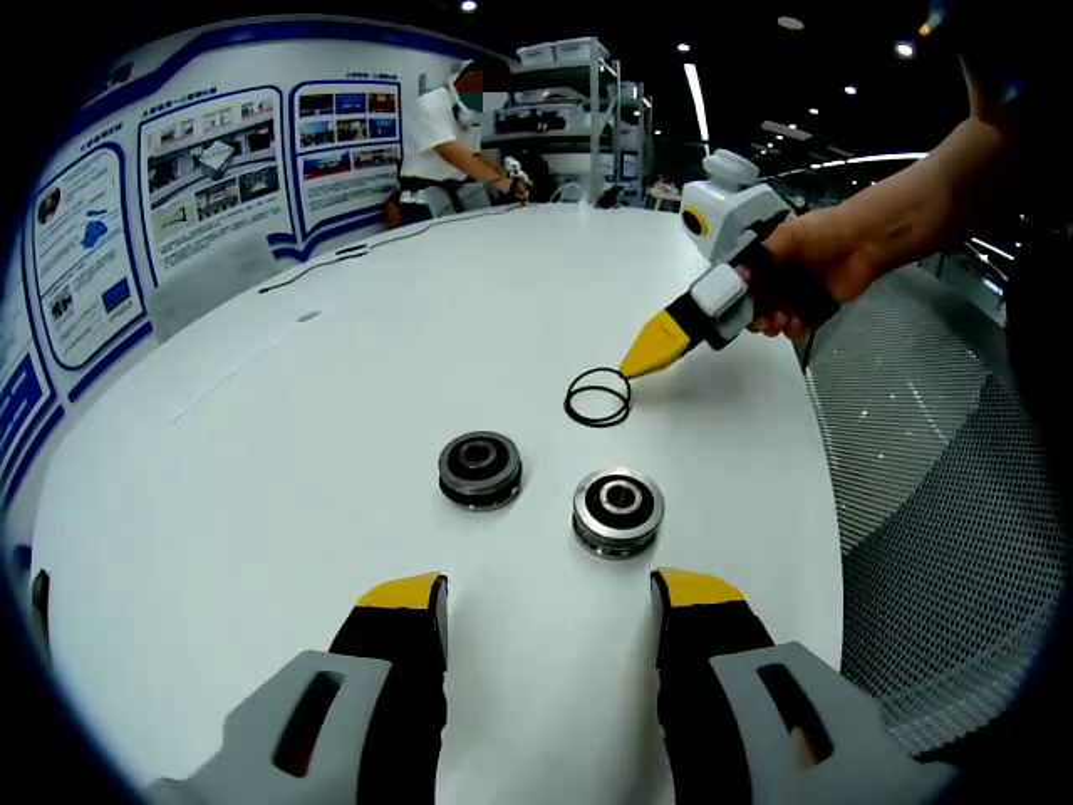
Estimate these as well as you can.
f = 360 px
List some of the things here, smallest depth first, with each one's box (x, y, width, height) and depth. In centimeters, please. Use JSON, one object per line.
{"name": "dark metal bearing", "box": [573, 468, 91, 90], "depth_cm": 14.5}
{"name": "dark metal bearing", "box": [438, 431, 85, 79], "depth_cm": 16.8}
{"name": "white storage box", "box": [495, 102, 97, 32], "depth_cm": 183.8}
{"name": "white storage box", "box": [543, 153, 72, 37], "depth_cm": 230.9}
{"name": "white storage box", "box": [619, 124, 25, 27], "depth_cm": 266.9}

